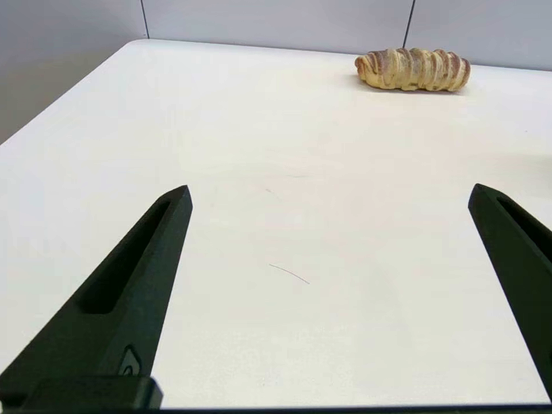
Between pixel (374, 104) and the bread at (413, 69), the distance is 7 centimetres.
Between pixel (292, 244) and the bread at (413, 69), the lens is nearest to pixel (292, 244).
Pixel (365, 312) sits 22 centimetres from the camera.
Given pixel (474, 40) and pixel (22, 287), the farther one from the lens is pixel (474, 40).
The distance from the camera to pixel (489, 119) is 43 centimetres.
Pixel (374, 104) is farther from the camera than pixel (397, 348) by 24 centimetres.
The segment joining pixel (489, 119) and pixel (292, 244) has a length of 32 centimetres.
